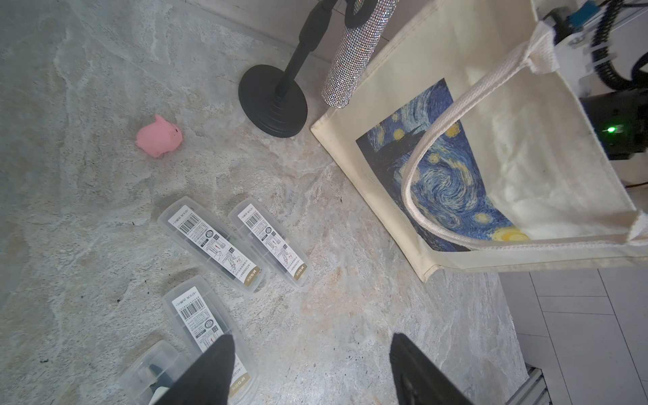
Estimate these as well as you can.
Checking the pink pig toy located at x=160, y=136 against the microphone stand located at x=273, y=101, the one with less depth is the pink pig toy.
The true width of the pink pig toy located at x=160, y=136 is 4.2 cm.
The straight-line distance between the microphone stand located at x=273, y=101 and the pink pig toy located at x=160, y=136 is 16.6 cm.
